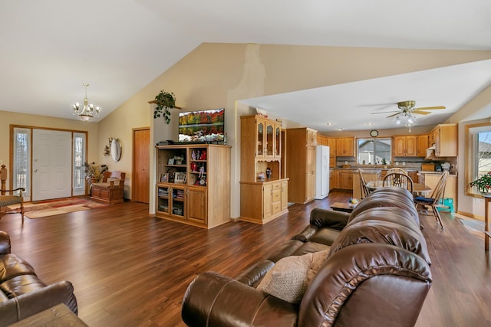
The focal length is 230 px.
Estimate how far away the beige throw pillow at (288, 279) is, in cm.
111.7
